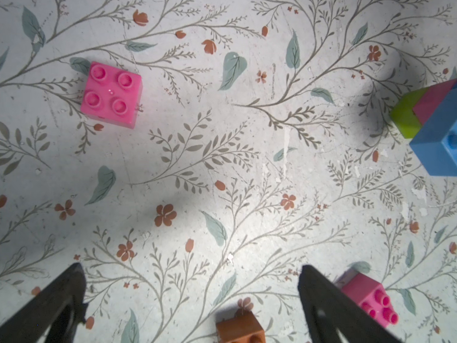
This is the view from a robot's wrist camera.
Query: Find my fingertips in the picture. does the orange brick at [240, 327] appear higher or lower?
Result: In the picture, the orange brick at [240, 327] appears lower than the fingertips.
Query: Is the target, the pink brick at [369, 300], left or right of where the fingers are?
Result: Should be right.
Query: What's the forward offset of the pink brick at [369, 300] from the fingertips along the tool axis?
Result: Around 39 mm forward.
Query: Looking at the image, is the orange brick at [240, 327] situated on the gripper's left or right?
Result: Right, no doubt.
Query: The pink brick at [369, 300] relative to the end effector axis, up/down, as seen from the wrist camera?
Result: Moving 84 mm down aligns it.
